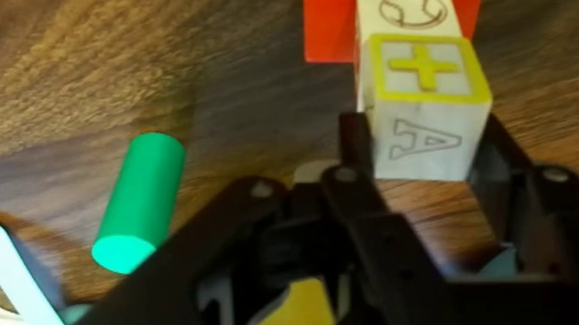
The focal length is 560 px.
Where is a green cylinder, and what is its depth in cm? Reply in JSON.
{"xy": [135, 222], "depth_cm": 23.4}
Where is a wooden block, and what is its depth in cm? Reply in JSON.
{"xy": [426, 97], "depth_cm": 14.2}
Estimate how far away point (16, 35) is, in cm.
23.6
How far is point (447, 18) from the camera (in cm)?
17.2
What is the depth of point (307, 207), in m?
0.12
